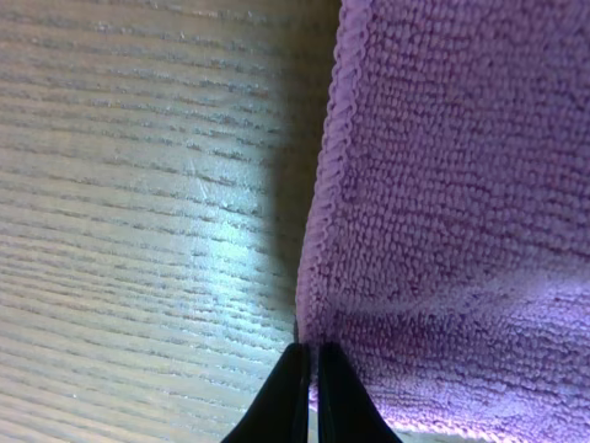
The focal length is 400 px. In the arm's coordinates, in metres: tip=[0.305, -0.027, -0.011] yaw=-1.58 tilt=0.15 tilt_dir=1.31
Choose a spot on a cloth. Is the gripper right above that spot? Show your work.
Cloth: at (499, 284)
Spot straight below the gripper: (306, 363)
Error right in the image ≈ 0.038 m
Error up in the image ≈ 0.028 m
Image right, in the arm's axes = (cos(yaw), sin(yaw)) = (cos(-1.58), sin(-1.58)) = (-0.009, -1.000)
Image up, in the arm's axes = (-sin(yaw), cos(yaw)) = (1.000, -0.009)
Move = error right · image right + error up · image up = 0.038 · (-0.009, -1.000) + 0.028 · (1.000, -0.009) = (0.028, -0.038) m
Target = tip + move = (0.305, -0.027) + (0.028, -0.038) = (0.333, -0.065) m
Length of the move = √(0.028² + (-0.038)²) = 0.047 m
Lined up (within 0.02 m)? 0.047 ≥ 0.02, so no
